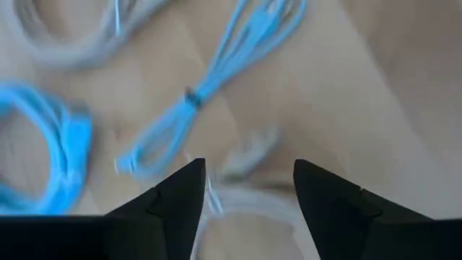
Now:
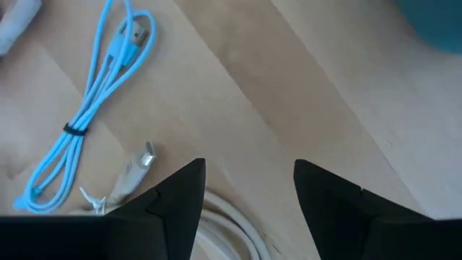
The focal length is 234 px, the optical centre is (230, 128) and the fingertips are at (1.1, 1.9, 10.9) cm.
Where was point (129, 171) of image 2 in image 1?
[248, 150]
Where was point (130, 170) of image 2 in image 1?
[249, 150]
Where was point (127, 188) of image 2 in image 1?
[241, 168]
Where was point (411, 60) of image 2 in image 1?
out of view
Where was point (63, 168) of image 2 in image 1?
[172, 137]
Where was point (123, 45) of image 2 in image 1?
[267, 21]
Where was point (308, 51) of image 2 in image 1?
out of view
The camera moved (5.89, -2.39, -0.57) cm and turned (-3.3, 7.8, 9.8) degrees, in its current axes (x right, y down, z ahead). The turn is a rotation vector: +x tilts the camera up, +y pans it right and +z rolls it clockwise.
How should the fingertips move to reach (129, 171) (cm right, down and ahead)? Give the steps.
In image 1: (248, 150)
Lens distortion: small
With the camera's turn undone = (248, 150) rotated by (3.3, -7.8, -9.8) degrees = (219, 136)
Shift in x = 219 - 129 = 90 px
Pixels from centre = 219 - 230 = -11 px
Depth = (focal length * move right - pixels from centre * move ahead) / shift = (234 * 5.89 - (-11) * (-0.57)) / 90 = (1378.26 - 6.27) / 90 = 1371.99 / 90 = 15.2 cm
Right of the camera = (x - centre x) * depth / focal length = (129 - 230) * 15.2 / 234 = -6.6 cm
Down from the camera = (y - centre y) * depth / focal length = (171 - 128) * 15.2 / 234 = 2.8 cm
Offset = (right, down, depth) - fingertips = (-6.6, 2.8, 15.2) - (1.1, 1.9, 10.9) = (-7.7, 0.9, 4.3) cm
If I closed now, would that point be between the fingertips? no
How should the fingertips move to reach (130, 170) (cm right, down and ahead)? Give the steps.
In image 1: (249, 150)
Lens distortion: small
With the camera's turn undone = (249, 150) rotated by (3.3, -7.8, -9.8) degrees = (220, 136)
Shift in x = 220 - 130 = 90 px
Pixels from centre = 220 - 230 = -10 px
Depth = (focal length * move right - pixels from centre * move ahead) / shift = (234 * 5.89 - (-10) * (-0.57)) / 90 = (1378.26 - 5.7) / 90 = 1372.56 / 90 = 15.3 cm
Right of the camera = (x - centre x) * depth / focal length = (130 - 230) * 15.3 / 234 = -6.5 cm
Down from the camera = (y - centre y) * depth / focal length = (170 - 128) * 15.3 / 234 = 2.7 cm
Offset = (right, down, depth) - fingertips = (-6.5, 2.7, 15.3) - (1.1, 1.9, 10.9) = (-7.6, 0.8, 4.4) cm
If I closed now, would that point be between the fingertips? no
